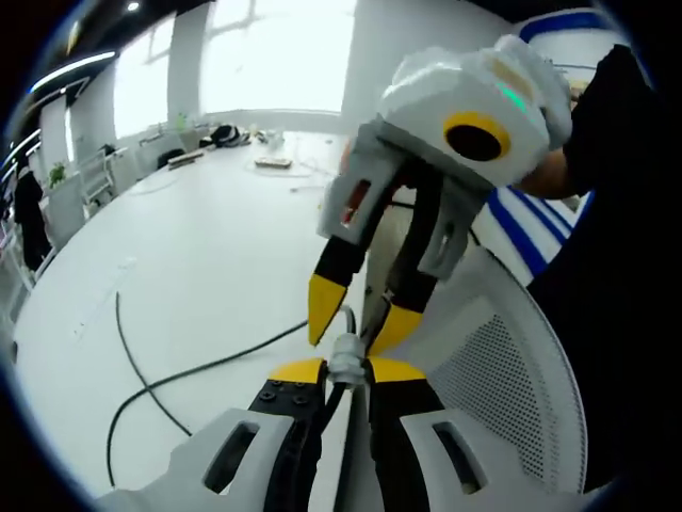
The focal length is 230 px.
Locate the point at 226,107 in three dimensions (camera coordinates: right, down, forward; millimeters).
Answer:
(-1272, -1619, 1770)

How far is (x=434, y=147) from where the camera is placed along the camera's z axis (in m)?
0.088

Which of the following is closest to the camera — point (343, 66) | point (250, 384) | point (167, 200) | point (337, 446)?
point (337, 446)

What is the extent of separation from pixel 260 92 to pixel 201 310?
228.9 centimetres

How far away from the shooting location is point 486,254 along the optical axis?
18.5cm

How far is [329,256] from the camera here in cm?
11.9

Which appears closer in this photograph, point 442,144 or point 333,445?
point 442,144

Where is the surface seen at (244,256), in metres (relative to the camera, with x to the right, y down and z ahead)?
(-0.219, -0.003, 0.457)

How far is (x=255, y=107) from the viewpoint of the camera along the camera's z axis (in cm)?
179.7

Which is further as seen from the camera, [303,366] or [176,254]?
[176,254]

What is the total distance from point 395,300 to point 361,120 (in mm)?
2150

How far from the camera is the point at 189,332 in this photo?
0.986 ft

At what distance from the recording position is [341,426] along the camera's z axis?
0.775 feet

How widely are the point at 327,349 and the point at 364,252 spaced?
0.834 ft

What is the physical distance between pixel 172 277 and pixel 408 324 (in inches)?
18.87

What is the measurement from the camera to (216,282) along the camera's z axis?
393 mm

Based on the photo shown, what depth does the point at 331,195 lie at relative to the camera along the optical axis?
0.113 m
